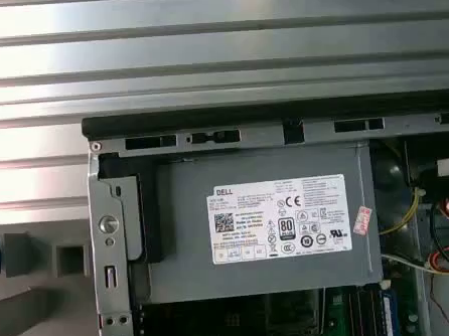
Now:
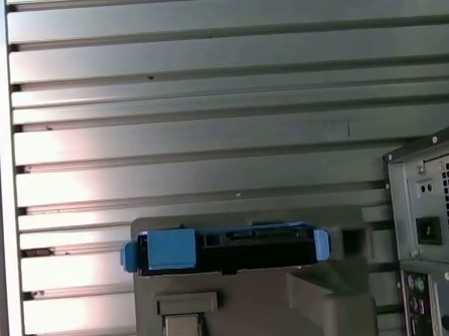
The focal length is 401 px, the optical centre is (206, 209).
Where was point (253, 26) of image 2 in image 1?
[9, 38]
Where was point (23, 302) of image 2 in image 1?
out of view
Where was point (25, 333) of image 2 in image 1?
out of view
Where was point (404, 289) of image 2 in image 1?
hidden
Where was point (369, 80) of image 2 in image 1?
[125, 93]
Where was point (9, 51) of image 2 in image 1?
out of view
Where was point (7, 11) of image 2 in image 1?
out of view
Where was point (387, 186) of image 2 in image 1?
hidden
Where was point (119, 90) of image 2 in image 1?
out of view
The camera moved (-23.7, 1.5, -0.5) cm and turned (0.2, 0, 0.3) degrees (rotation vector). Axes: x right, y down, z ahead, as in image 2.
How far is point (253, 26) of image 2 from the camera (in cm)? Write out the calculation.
Same point in image 1: (9, 38)
Lens distortion: small
With the camera's turn undone = (9, 38) rotated by (-0.2, 0, -0.3) degrees = (8, 41)
Disparity in x = 8 - 253 = -245 px
Pixels from centre = 8 - 206 = -198 px
Depth = (focal length * move right - pixels from centre * move ahead) / disparity = (401 * (-23.7) - (-198) * (-0.5)) / (-245) = (-9503.7 - 99) / (-245) = -9602.7 / (-245) = 39.2 cm
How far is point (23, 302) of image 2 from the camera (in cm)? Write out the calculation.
Same point in image 1: out of view, so can't triangulate
Estimated depth ~ 36.9 cm
